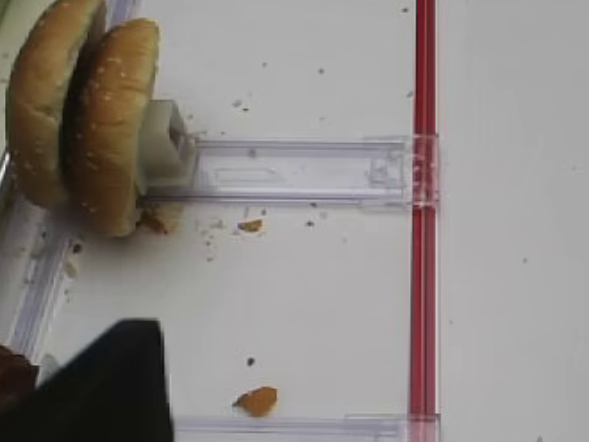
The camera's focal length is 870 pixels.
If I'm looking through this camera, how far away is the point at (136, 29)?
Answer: About 364 millimeters.
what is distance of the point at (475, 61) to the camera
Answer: About 438 millimeters.
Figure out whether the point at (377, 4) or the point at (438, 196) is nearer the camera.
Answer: Looks like the point at (438, 196).
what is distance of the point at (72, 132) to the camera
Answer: 349 millimeters or so.
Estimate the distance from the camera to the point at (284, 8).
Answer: Around 471 millimeters.
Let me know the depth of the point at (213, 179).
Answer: It's 415 millimeters away.
